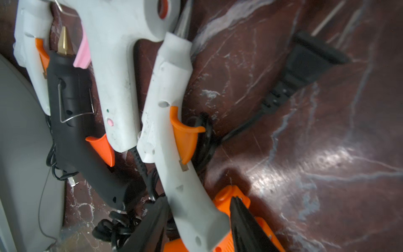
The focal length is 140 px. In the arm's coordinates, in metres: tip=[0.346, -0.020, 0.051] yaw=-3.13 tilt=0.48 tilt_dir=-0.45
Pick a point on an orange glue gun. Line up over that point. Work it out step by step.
Orange glue gun: at (226, 194)
Going straight down, the gripper lands at: (198, 205)
Gap right in the picture ≈ 0.013 m
Gap up in the picture ≈ -0.008 m, ignoring height (the point only appears above the landing spot because of the viewpoint)
Picture right, in the arm's axes = (cos(yaw), sin(yaw)) = (cos(-3.13), sin(-3.13)) = (-1.000, -0.012)
Picture up, in the arm's axes = (-sin(yaw), cos(yaw)) = (0.012, -1.000)
Move = gap right × picture right + gap up × picture up = 0.013 × (-1.000, -0.012) + (-0.008) × (0.012, -1.000) = (-0.013, 0.008) m
Goal = tip + move = (0.346, -0.020) + (-0.013, 0.008) = (0.333, -0.012) m
Length of the move = √((-0.013)² + 0.008²) = 0.015 m
Lined up before the move (within 0.02 m)? 0.015 < 0.02, so yes
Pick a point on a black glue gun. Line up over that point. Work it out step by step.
Black glue gun: at (72, 122)
Going straight down, the gripper lands at: (198, 205)
Gap right in the picture ≈ -0.169 m
Gap up in the picture ≈ 0.032 m
Picture right, in the arm's axes = (cos(yaw), sin(yaw)) = (cos(-3.13), sin(-3.13)) = (-1.000, -0.012)
Picture up, in the arm's axes = (-sin(yaw), cos(yaw)) = (0.012, -1.000)
Move = gap right × picture right + gap up × picture up = -0.169 × (-1.000, -0.012) + 0.032 × (0.012, -1.000) = (0.169, -0.030) m
Goal = tip + move = (0.346, -0.020) + (0.169, -0.030) = (0.515, -0.050) m
Length of the move = √(0.169² + (-0.030)²) = 0.172 m
Lined up before the move (within 0.02 m)? 0.172 ≥ 0.02, so no
